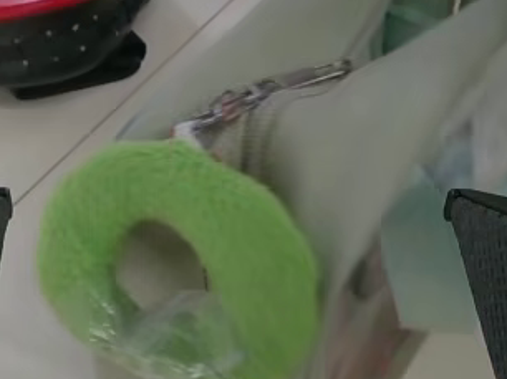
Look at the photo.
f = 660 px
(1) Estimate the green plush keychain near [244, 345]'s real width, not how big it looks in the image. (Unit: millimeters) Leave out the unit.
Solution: 71
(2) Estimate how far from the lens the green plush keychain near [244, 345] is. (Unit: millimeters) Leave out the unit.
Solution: 149
